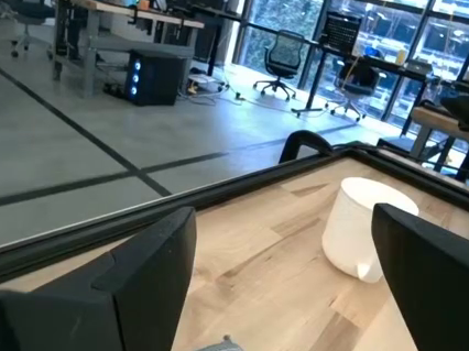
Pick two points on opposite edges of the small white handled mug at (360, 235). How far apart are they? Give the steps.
Actual size ~ 11.1 cm
Edges: (343, 271), (385, 185)
Size in the image = sqrt((385 - 343)**2 + (271 - 185)**2) = 96 px
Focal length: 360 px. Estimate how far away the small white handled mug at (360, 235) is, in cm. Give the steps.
Distance = focal length * actual size / size in the image = 360 * 11.1 / 96 = 41.6 cm
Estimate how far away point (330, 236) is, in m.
0.404
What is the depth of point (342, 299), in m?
0.361
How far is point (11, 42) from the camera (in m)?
4.377
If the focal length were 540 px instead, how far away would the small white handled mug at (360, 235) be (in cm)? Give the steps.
Distance = focal length * actual size / size in the image = 540 * 11.1 / 96 = 62.4 cm
